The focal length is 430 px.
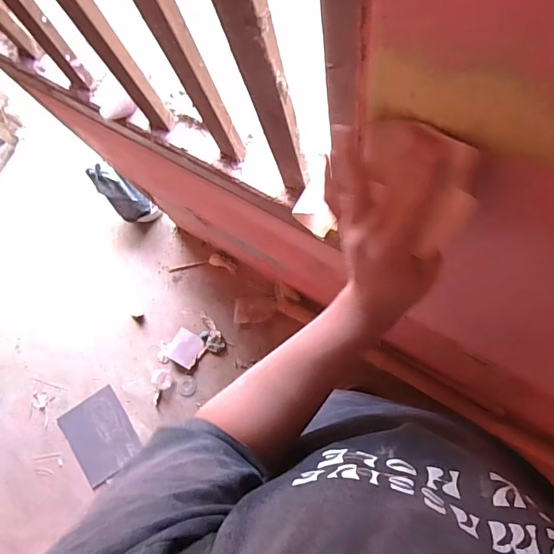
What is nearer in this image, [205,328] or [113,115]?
[113,115]

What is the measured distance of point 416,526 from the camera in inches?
8.84

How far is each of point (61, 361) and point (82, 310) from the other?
7.83 inches

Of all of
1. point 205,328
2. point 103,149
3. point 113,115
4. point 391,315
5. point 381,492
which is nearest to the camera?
point 381,492

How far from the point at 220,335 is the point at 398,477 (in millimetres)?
1283

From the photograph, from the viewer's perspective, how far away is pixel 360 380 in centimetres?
143.7

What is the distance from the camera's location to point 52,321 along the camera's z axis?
1652mm

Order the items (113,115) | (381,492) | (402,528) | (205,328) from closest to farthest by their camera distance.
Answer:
(402,528), (381,492), (113,115), (205,328)

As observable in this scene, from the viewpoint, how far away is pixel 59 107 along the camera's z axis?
2.930 feet

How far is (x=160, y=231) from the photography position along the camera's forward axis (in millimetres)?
1639

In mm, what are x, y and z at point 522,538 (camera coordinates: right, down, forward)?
(156, 167, 255)

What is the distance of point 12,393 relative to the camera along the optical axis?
1632 mm

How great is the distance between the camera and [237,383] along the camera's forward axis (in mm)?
420

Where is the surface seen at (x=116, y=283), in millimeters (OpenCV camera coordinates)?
(-586, 28, 1637)

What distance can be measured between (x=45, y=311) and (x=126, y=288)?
0.325 meters

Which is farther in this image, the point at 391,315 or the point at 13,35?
the point at 13,35

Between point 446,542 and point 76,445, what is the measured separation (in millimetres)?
1610

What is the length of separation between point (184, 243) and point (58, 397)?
0.709m

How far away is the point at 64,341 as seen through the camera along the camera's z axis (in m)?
1.629

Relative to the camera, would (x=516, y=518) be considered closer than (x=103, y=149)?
Yes

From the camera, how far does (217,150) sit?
27.31 inches

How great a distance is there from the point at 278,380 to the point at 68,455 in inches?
57.87

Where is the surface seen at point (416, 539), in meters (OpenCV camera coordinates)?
(0.073, 0.138, 0.213)
